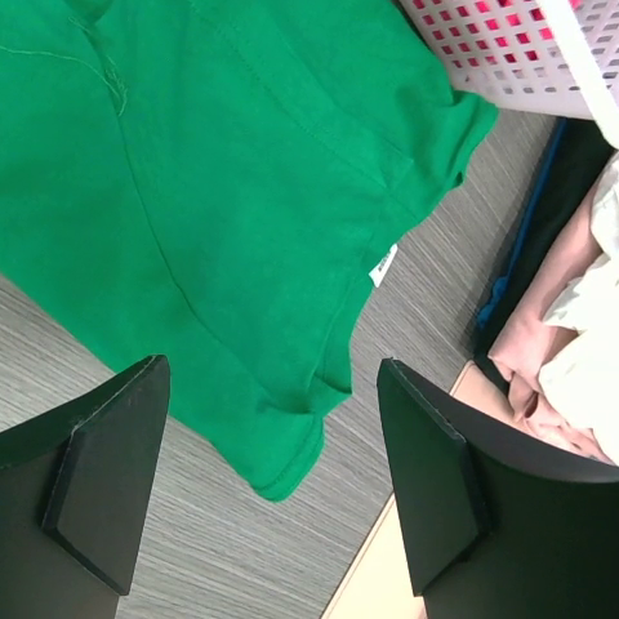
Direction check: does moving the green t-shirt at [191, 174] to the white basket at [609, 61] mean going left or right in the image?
Right
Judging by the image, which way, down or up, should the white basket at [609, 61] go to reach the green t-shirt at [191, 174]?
Down
